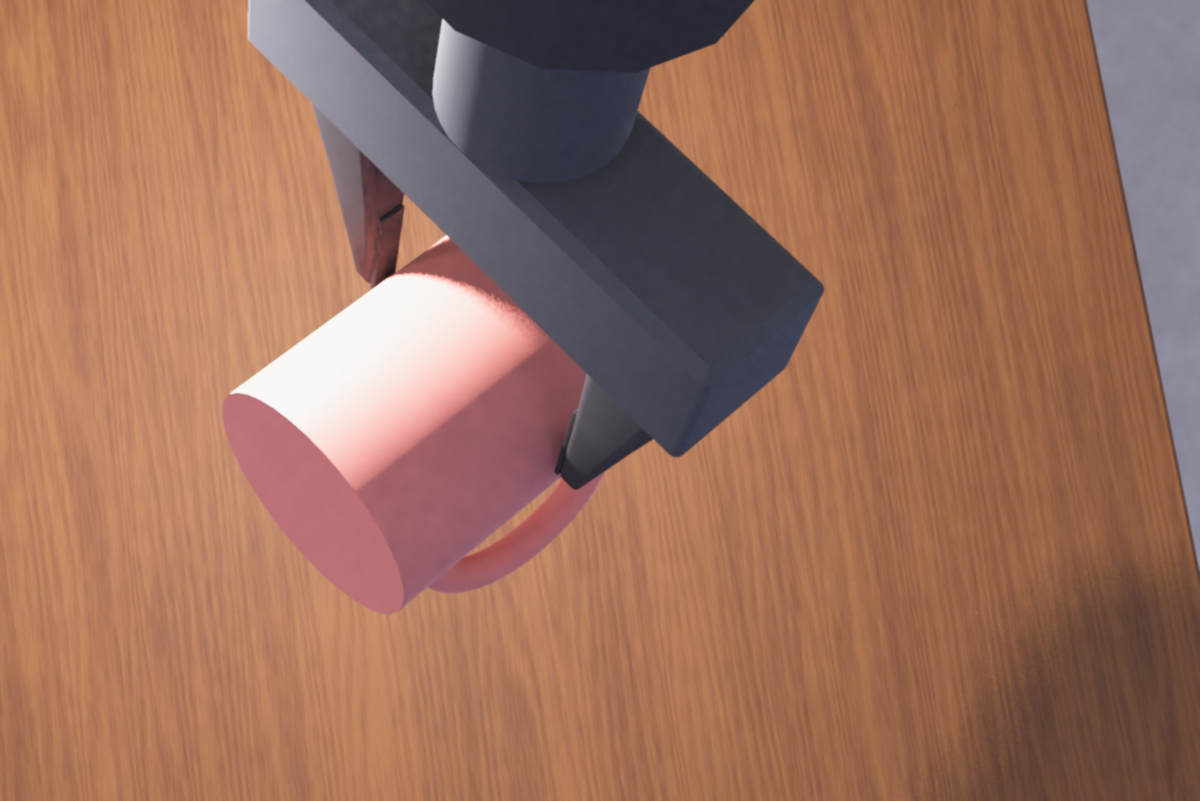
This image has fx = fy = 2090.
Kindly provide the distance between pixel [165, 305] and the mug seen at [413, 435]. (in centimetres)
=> 34.8
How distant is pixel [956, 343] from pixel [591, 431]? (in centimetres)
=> 35.8
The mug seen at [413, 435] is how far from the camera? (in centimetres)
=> 51.5
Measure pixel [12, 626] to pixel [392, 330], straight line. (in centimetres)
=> 35.3
